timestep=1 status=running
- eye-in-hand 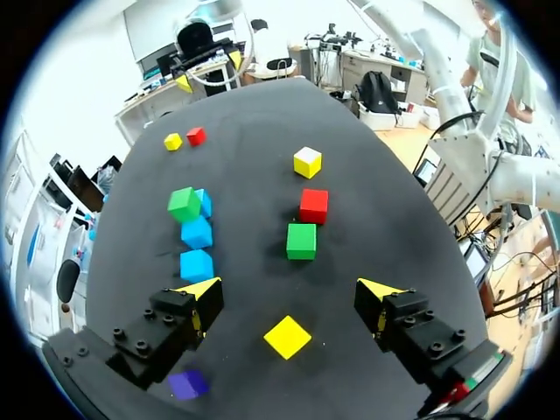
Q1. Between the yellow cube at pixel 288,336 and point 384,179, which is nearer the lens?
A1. yellow cube at pixel 288,336

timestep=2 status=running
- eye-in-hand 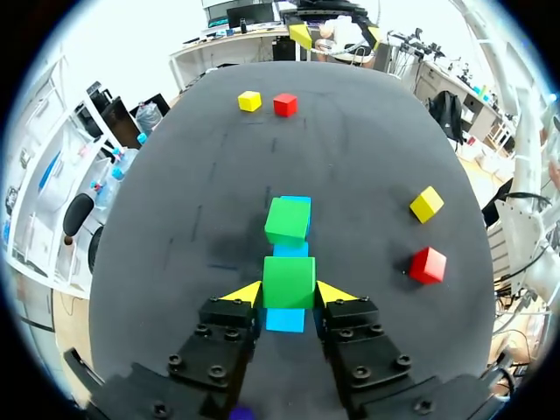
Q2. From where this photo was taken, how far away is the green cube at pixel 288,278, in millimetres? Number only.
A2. 102

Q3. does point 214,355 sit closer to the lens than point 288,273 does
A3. yes

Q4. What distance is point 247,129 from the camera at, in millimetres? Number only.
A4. 280

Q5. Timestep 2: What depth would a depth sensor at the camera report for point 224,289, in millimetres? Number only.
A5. 171

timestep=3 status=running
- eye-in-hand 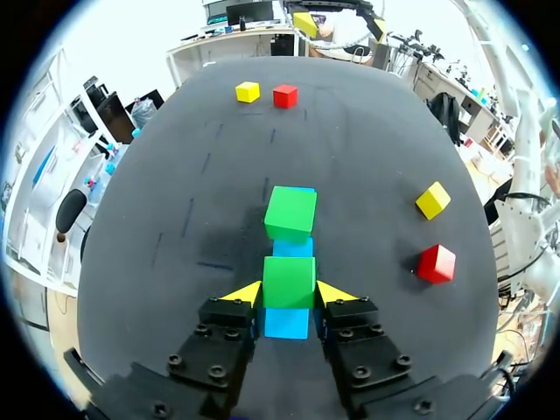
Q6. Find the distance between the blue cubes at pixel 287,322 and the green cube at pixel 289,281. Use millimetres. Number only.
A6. 43

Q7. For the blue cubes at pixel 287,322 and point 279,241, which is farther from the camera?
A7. point 279,241

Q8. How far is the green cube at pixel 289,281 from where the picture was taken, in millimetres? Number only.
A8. 96

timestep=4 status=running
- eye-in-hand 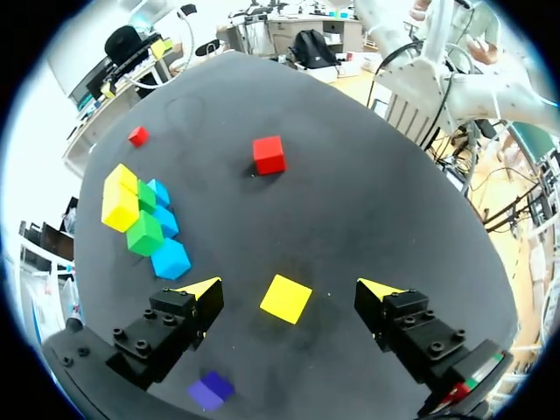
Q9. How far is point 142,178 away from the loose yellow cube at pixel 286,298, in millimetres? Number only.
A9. 298

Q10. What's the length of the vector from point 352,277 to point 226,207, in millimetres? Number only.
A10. 152

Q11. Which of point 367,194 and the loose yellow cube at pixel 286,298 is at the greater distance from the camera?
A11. point 367,194

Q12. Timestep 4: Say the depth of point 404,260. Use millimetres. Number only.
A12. 158

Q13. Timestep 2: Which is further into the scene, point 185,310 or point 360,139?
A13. point 360,139

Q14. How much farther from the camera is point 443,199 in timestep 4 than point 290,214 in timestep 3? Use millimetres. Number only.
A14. 60

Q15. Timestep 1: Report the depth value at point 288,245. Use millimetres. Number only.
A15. 184

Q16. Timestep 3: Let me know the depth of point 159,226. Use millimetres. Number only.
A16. 177

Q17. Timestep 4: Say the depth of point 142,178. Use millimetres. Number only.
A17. 238

